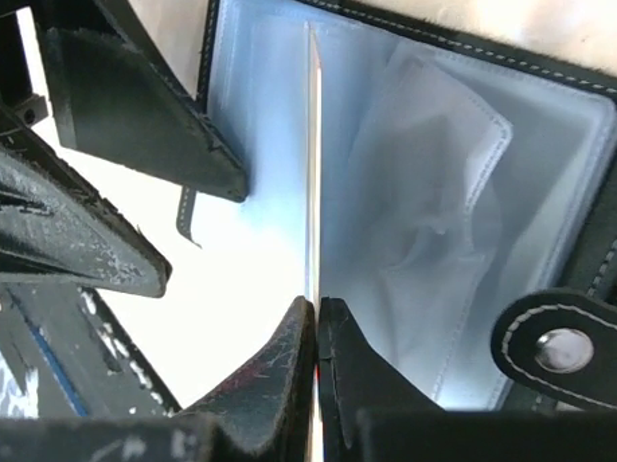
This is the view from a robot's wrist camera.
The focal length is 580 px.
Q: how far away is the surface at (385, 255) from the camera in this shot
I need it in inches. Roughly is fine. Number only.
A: 7
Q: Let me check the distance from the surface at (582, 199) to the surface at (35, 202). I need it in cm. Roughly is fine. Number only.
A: 13
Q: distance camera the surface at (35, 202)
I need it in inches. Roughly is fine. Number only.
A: 6
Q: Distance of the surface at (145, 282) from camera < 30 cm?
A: yes
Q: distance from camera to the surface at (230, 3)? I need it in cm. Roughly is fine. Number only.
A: 20
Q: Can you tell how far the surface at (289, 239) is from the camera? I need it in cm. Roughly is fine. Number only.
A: 19
